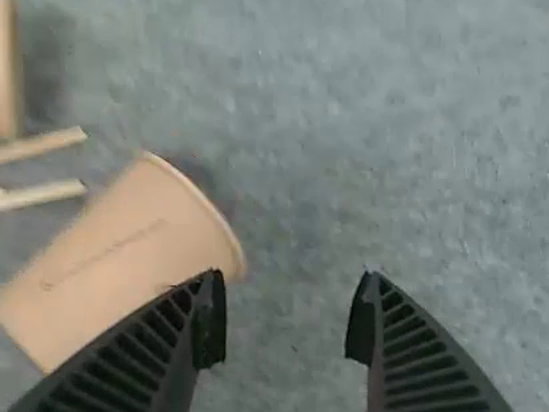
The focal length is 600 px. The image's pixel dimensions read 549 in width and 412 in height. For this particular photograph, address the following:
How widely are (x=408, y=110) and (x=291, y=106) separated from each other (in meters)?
0.082

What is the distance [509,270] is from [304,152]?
145mm

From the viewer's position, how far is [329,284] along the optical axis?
1.069 ft

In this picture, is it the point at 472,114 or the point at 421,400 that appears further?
the point at 472,114

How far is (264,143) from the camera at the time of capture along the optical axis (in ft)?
1.128

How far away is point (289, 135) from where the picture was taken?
0.351 m

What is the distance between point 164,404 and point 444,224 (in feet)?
0.972

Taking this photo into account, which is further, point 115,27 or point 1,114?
point 115,27

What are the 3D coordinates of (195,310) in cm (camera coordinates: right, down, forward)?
(-1.5, 2.0, 11.8)

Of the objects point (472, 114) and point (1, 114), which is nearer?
point (1, 114)

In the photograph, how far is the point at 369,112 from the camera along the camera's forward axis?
1.238ft

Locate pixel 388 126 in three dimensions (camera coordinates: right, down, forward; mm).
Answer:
(72, -51, 379)

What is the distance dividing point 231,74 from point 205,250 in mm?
153

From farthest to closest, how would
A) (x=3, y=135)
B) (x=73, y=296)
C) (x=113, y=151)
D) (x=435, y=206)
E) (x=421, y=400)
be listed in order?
1. (x=435, y=206)
2. (x=113, y=151)
3. (x=3, y=135)
4. (x=73, y=296)
5. (x=421, y=400)

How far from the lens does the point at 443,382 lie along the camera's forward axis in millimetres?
96

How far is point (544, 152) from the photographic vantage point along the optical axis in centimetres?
41.6

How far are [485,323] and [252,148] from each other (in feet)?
0.547

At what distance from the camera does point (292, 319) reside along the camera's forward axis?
0.313 m

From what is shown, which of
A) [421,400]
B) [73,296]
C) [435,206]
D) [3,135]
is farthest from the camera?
[435,206]

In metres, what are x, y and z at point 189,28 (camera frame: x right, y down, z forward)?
(-0.051, -0.107, 0.357)

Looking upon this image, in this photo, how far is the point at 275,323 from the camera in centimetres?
30.9

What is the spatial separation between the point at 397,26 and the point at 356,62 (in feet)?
0.170

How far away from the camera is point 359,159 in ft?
1.186
